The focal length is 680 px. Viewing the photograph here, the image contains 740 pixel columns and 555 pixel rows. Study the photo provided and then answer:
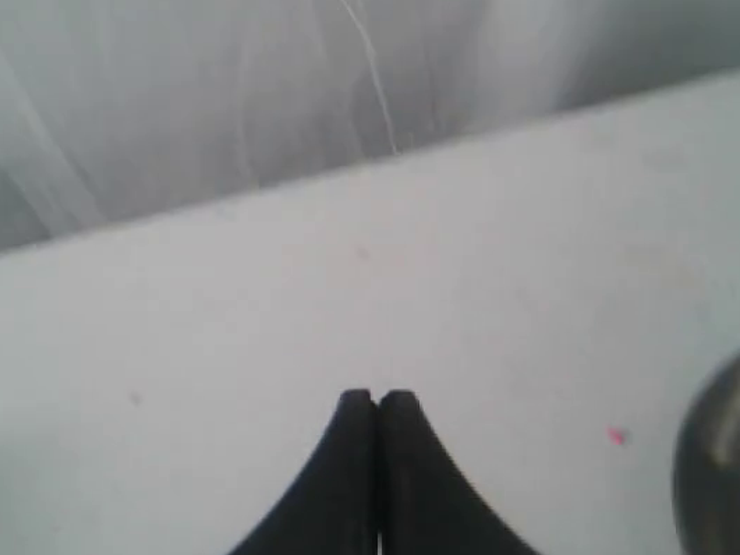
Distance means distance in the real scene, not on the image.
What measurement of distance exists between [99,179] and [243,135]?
151mm

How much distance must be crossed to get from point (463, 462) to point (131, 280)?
1.099 ft

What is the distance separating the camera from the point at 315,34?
63.8cm

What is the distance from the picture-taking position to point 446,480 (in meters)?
0.087

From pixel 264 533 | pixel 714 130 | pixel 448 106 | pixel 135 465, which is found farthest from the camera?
pixel 448 106

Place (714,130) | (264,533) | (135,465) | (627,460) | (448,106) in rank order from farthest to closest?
(448,106)
(714,130)
(135,465)
(627,460)
(264,533)

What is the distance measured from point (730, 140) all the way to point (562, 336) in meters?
0.281

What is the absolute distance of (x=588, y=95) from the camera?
27.94 inches

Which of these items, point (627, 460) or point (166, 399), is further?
point (166, 399)

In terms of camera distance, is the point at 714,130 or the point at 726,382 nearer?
the point at 726,382

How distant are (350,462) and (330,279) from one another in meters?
0.434

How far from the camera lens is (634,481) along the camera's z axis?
34.2cm

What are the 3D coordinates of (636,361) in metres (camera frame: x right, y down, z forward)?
(0.155, 0.049, 0.403)

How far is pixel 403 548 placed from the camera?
0.074 m

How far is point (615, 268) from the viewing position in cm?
47.2

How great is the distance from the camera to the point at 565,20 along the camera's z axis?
0.661 m

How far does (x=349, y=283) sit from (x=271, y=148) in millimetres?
242

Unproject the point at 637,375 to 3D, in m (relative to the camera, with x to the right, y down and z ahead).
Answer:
(0.152, 0.056, 0.394)

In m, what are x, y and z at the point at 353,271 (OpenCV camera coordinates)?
(-0.013, -0.005, 0.528)

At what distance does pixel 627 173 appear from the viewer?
0.565 metres

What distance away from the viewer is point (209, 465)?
0.399 meters

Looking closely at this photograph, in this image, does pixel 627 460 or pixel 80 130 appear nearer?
pixel 627 460

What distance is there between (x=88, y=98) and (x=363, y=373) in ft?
1.317
